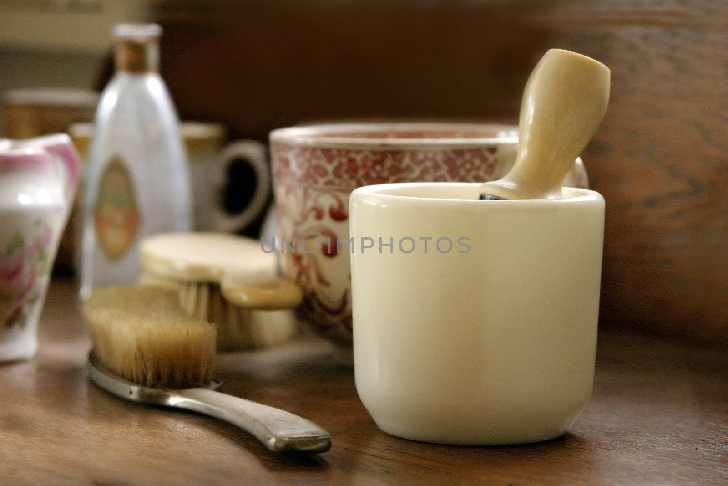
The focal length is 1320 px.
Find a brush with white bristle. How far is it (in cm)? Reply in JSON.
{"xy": [177, 364], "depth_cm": 49.8}
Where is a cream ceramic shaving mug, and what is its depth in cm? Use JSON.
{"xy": [474, 309], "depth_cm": 44.2}
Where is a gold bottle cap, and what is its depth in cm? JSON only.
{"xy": [137, 47], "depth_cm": 67.3}
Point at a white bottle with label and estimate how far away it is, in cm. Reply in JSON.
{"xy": [133, 164], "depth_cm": 67.3}
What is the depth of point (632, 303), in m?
0.60
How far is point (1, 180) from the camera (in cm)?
53.8
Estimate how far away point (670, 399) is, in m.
0.51
